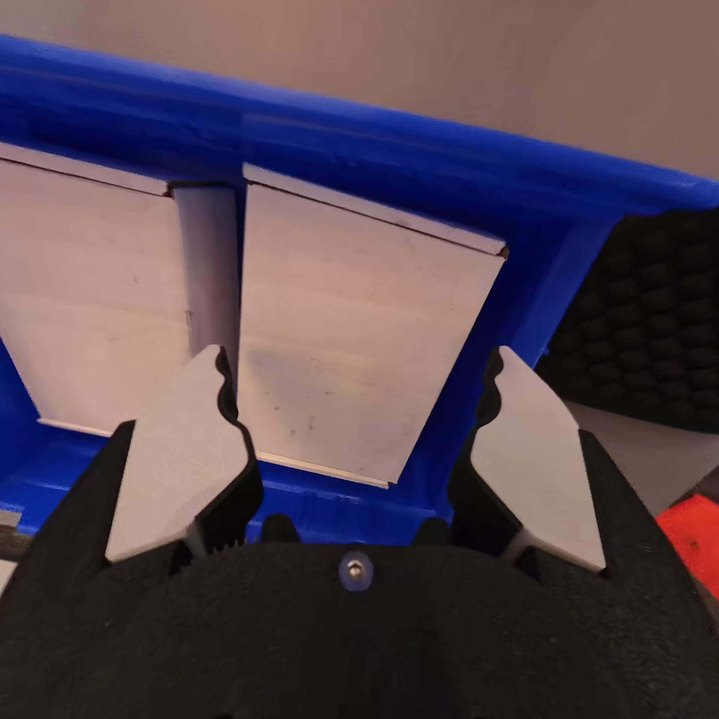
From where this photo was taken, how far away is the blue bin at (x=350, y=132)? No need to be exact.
7 centimeters
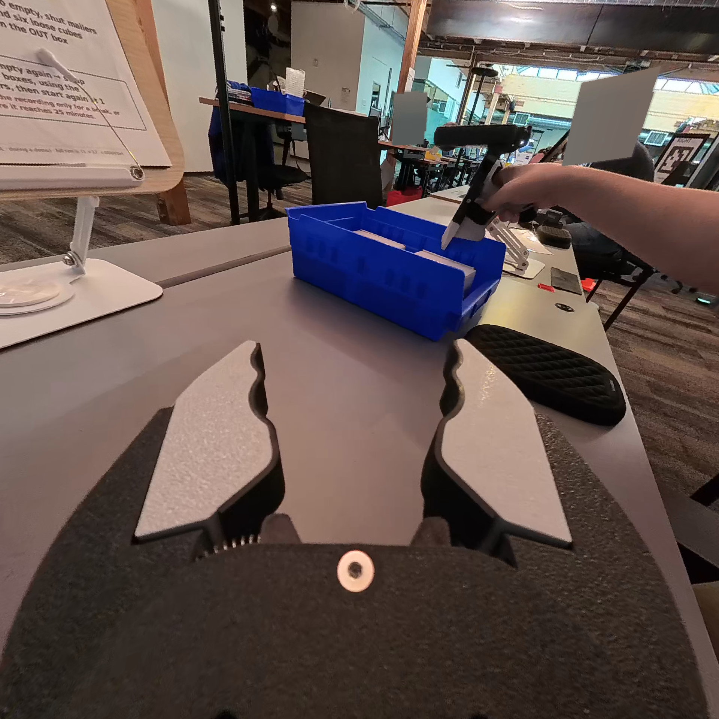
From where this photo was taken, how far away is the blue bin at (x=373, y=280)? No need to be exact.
41 centimeters
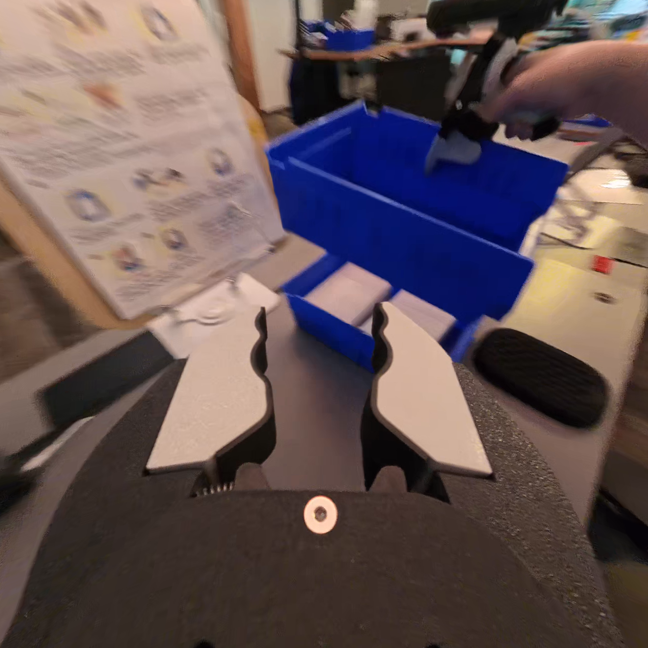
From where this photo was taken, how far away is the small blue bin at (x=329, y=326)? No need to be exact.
44 centimeters
